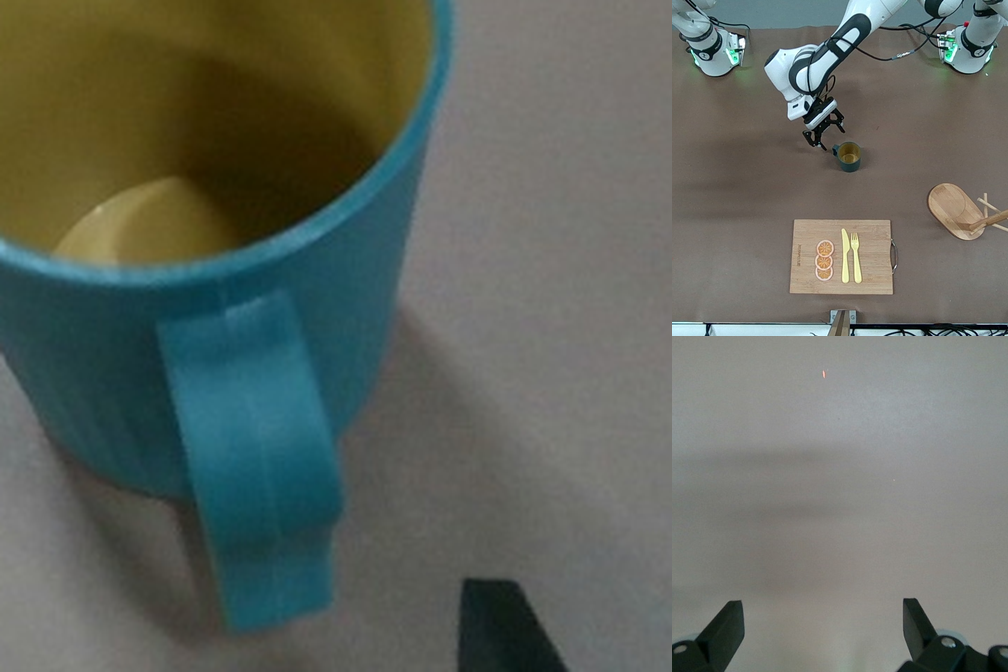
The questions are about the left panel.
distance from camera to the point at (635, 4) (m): 0.28
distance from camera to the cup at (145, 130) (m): 0.23
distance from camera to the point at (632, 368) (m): 0.24
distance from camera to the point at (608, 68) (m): 0.27
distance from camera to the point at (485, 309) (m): 0.24
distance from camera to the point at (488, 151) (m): 0.26
